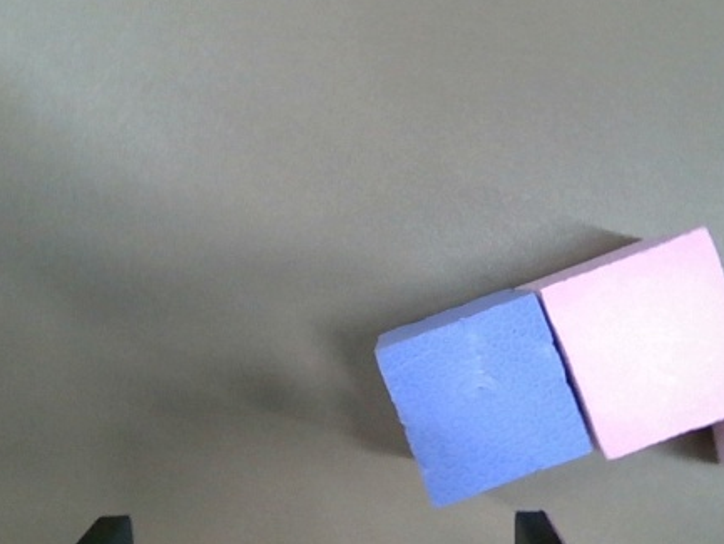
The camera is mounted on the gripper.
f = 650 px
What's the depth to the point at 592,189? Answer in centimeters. roughly 27.0 centimeters
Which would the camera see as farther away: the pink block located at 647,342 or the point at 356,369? the point at 356,369
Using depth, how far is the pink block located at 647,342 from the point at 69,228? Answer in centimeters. roughly 24.0 centimeters
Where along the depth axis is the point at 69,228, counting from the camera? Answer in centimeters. roughly 28.7 centimeters
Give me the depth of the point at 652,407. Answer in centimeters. roughly 21.1 centimeters
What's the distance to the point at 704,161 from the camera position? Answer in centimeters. roughly 26.6 centimeters
